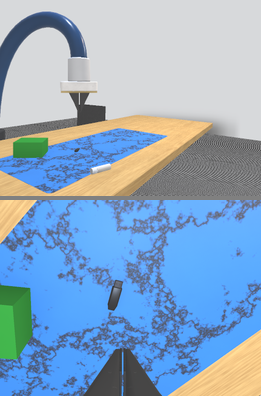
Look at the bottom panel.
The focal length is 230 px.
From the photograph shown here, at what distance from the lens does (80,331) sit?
9.98 inches

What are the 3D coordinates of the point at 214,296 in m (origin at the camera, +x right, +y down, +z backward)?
(0.091, -0.002, -0.245)

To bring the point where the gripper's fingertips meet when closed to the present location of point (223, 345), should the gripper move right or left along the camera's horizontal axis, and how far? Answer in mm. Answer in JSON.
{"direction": "right", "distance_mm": 116}

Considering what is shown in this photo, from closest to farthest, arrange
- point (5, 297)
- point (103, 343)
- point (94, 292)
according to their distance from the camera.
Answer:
point (5, 297)
point (94, 292)
point (103, 343)

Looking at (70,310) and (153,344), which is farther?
(153,344)

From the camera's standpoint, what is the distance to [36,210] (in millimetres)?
202

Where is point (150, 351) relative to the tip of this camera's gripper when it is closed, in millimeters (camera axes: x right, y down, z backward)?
(28, 28, -142)

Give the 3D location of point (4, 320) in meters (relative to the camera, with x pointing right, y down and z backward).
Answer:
(-0.108, 0.019, -0.196)

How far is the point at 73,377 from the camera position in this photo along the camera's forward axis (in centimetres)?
27.8

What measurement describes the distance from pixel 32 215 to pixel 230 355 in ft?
0.873

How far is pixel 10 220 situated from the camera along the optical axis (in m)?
0.204

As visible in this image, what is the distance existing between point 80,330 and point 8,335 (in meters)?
0.073

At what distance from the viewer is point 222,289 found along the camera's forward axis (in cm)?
24.2

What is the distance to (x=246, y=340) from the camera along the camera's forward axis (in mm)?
271

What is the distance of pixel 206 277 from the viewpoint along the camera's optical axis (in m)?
0.236

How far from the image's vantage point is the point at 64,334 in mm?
253

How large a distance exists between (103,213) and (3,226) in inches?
3.66

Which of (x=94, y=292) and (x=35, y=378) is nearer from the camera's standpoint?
(x=94, y=292)

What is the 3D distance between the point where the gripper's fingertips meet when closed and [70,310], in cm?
13.1

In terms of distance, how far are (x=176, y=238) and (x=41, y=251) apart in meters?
0.130

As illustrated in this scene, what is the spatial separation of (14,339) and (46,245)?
9.1 centimetres

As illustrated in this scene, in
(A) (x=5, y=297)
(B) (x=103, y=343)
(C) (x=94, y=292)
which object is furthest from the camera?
(B) (x=103, y=343)

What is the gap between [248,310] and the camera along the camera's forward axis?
0.254 m

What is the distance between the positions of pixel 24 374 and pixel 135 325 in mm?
148

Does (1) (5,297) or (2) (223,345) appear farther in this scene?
(2) (223,345)

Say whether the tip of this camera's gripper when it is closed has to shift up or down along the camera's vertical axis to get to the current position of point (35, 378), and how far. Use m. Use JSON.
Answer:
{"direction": "down", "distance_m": 0.063}

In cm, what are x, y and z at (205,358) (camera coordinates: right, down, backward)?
(9.2, 7.5, -27.8)
